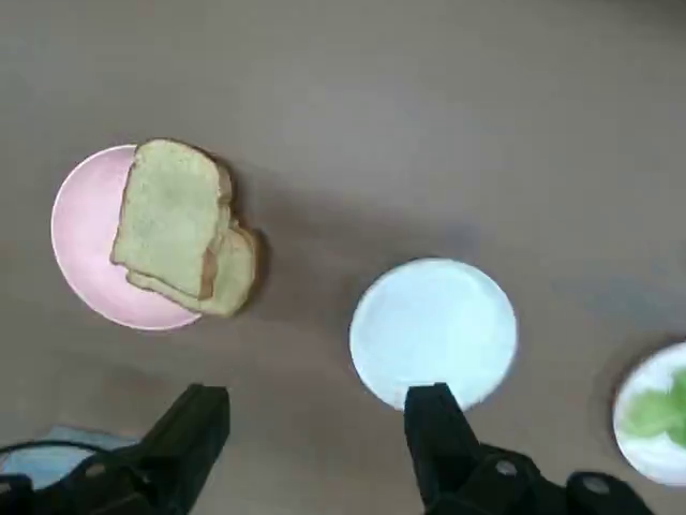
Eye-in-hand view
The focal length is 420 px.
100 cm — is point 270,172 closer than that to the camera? Yes.
